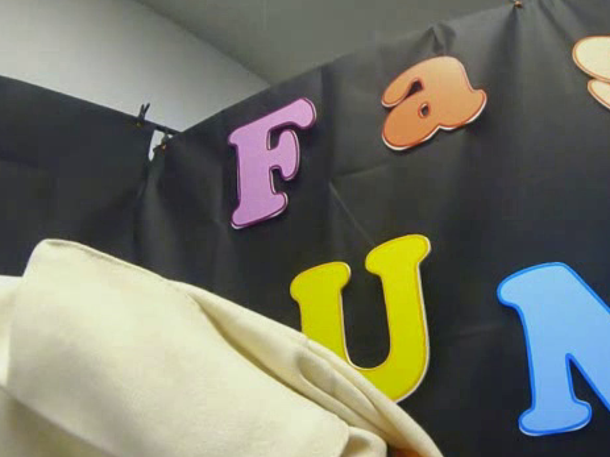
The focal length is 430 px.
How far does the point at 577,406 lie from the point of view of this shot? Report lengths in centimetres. Maybe 43.3 centimetres.
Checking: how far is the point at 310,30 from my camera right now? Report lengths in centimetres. Around 227.9 centimetres.
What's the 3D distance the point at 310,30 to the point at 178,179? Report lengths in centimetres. approx 165.2 centimetres
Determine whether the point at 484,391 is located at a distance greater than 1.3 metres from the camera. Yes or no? no
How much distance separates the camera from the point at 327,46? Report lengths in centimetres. Somewhere near 239.0 centimetres.
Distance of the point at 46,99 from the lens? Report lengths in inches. The camera is 43.0 inches from the point at 46,99.
